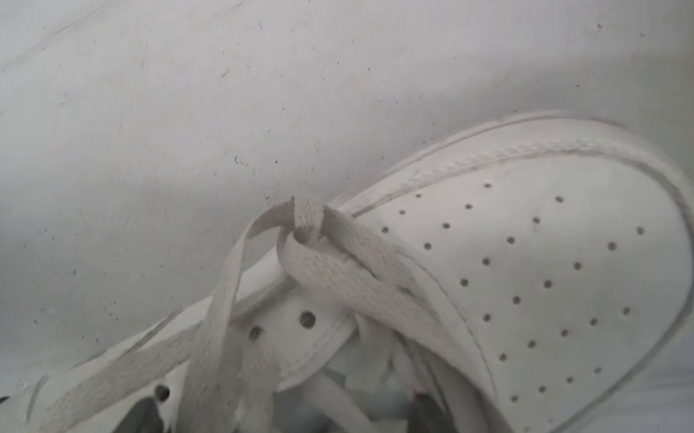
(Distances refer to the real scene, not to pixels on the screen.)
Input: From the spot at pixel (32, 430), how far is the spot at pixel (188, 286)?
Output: about 15.8 cm
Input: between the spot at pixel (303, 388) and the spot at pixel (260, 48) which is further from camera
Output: the spot at pixel (260, 48)
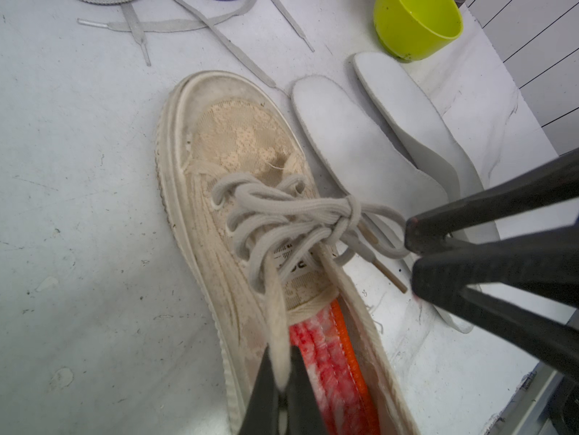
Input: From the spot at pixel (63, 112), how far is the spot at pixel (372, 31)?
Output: about 34.1 cm
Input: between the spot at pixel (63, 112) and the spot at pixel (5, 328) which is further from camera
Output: the spot at pixel (63, 112)
